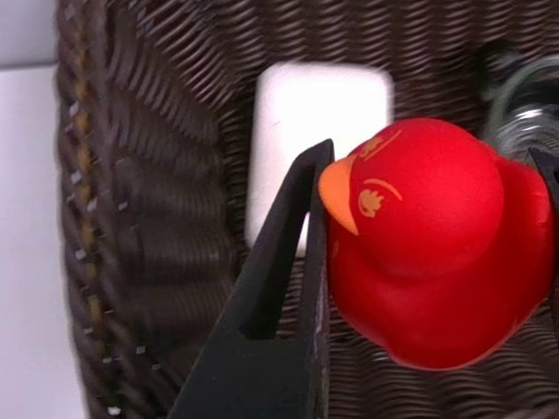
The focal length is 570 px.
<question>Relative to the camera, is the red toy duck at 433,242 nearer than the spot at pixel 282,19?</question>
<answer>yes</answer>
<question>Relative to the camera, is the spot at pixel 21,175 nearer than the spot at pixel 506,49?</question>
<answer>no</answer>
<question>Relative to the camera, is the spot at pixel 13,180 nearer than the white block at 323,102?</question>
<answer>no</answer>
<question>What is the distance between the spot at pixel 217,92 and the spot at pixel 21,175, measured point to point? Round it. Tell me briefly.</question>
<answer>Best guess: 11 cm.</answer>
